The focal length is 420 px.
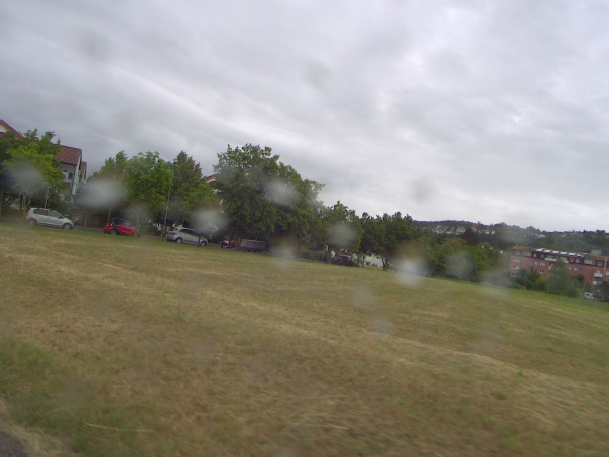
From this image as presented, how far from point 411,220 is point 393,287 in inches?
1851

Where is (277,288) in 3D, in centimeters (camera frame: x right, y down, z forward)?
(-82, 173, 1261)

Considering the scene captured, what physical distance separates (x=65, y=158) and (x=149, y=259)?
48031mm

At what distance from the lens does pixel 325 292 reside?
13.5 m

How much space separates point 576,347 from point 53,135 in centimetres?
5046

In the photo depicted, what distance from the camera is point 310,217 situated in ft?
142

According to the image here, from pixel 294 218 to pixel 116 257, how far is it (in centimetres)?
2837

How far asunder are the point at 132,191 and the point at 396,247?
3811 cm

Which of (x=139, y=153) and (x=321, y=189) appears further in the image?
(x=321, y=189)

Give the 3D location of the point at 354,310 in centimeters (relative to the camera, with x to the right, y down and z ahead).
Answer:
(120, 190, 1005)

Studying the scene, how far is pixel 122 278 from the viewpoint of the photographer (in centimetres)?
929

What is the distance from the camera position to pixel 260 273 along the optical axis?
1732 centimetres

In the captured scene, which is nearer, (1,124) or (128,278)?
(128,278)

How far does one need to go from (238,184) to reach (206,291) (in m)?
31.1

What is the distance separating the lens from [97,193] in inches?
1612

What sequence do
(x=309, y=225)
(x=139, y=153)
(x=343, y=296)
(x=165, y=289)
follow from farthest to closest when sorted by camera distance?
(x=309, y=225)
(x=139, y=153)
(x=343, y=296)
(x=165, y=289)

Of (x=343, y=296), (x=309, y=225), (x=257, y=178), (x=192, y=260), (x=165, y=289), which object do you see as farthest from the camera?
(x=309, y=225)

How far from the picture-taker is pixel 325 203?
152 feet

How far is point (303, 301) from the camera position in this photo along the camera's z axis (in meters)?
10.1

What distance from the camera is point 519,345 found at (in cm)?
846

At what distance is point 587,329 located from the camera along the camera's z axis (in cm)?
1379

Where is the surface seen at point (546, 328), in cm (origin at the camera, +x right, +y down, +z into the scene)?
(729, 290, 1260)

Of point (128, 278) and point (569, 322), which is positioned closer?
point (128, 278)
